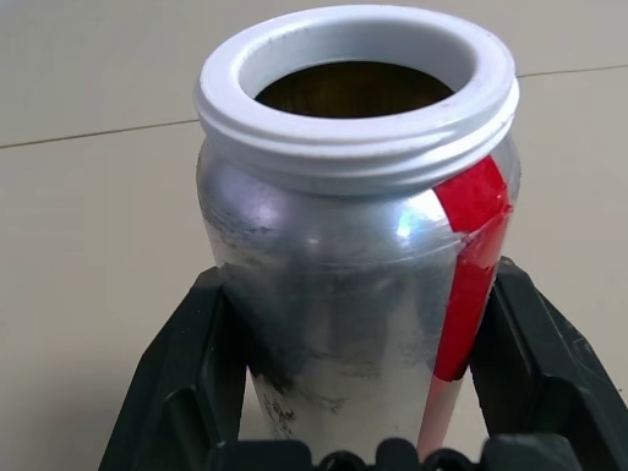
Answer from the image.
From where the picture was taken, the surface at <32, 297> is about 9.8 in away.
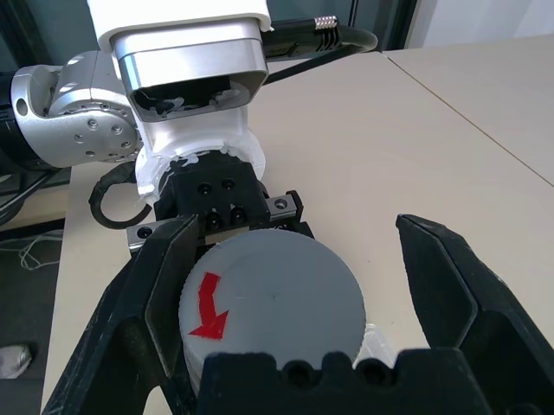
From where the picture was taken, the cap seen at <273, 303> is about 3.6 in away.
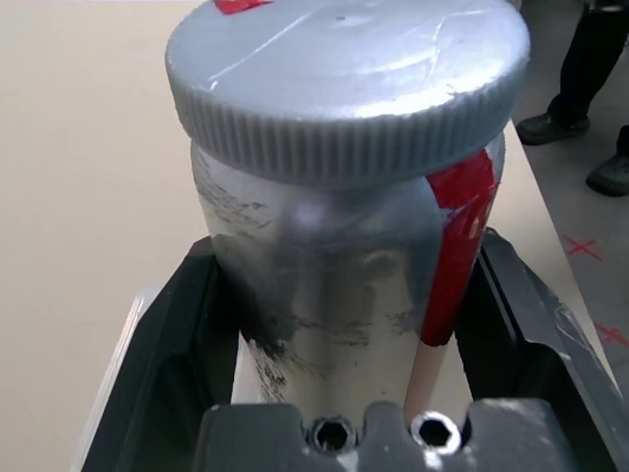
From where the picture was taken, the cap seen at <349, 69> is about 2.9 in away.
